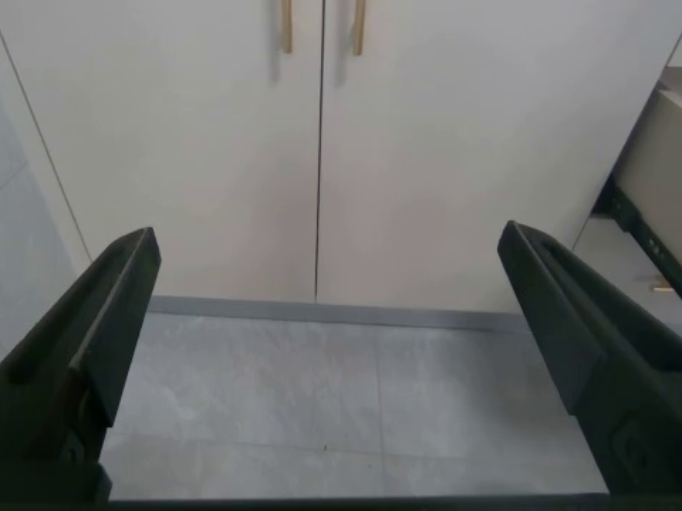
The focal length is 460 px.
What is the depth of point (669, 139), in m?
0.565
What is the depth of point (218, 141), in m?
0.669
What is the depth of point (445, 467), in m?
0.786
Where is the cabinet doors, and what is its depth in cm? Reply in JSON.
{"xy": [313, 142], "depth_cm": 65.9}
